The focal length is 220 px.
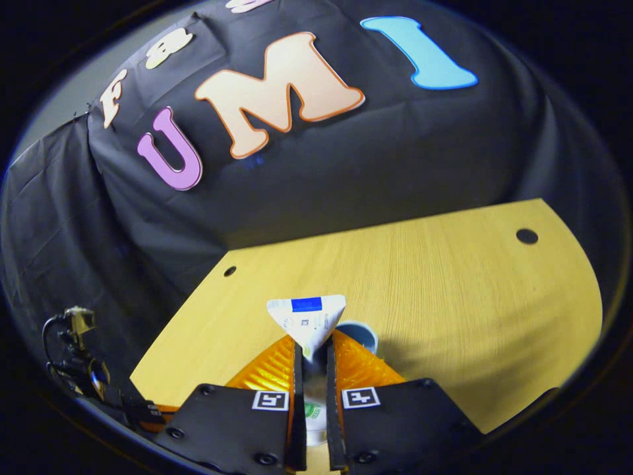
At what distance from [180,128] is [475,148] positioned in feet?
2.67

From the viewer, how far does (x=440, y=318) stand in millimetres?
252

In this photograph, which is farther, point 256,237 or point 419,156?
point 256,237

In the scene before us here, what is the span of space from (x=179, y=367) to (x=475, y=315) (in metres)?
0.63

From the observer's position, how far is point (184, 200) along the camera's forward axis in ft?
2.17

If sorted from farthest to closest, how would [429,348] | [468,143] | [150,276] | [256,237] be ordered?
[150,276] > [256,237] > [468,143] > [429,348]

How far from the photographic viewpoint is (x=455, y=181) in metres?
0.42

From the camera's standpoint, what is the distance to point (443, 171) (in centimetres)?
41.4

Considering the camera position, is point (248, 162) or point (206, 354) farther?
point (248, 162)

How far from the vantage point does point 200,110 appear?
43.5 cm

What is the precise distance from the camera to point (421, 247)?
40.1 centimetres

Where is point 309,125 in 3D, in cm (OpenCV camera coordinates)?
(-1.5, -30.0, 43.7)

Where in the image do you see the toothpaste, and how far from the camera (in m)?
[307, 318], 0.111 m

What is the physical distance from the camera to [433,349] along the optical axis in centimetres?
21.7

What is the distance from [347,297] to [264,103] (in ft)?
1.76

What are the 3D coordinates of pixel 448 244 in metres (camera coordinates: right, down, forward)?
(0.268, 0.014, 0.369)

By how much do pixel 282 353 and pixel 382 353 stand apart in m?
0.22

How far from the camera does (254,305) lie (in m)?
0.46
